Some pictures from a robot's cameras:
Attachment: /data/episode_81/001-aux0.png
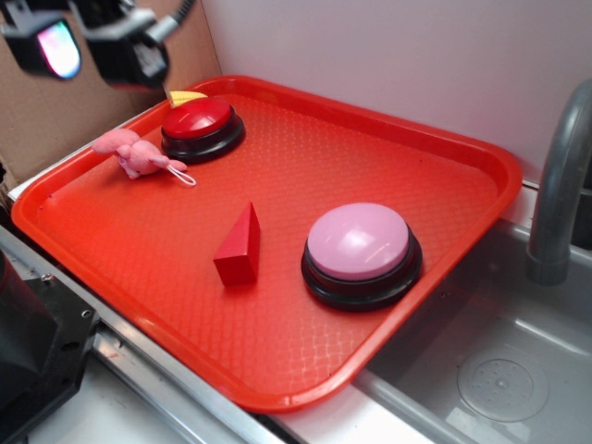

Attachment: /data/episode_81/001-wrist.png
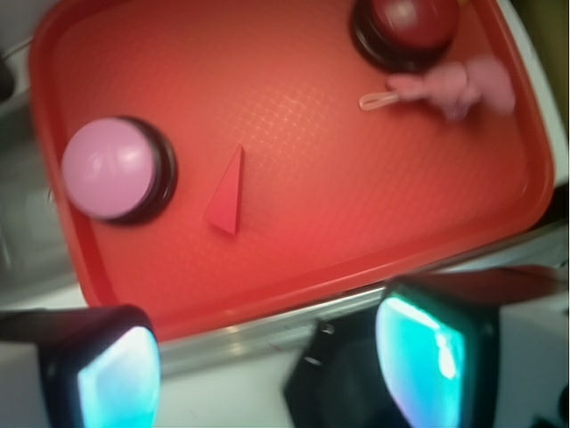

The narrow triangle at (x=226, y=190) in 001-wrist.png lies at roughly 23.7 cm from the camera.
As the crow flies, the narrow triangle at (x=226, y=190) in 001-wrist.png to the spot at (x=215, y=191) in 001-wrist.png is 0.9 cm.
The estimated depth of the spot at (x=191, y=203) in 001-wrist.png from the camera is 24.9 cm.
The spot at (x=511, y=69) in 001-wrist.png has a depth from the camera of 23.9 cm.
